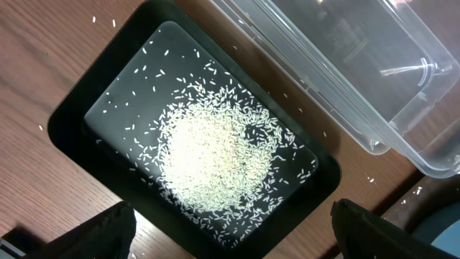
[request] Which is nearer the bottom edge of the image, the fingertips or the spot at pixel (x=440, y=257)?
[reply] the spot at pixel (x=440, y=257)
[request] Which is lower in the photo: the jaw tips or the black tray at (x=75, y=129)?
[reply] the jaw tips
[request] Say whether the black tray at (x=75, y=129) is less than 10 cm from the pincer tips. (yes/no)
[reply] no
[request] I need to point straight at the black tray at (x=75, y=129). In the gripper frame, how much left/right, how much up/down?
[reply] left: 17.7 cm and down: 4.3 cm
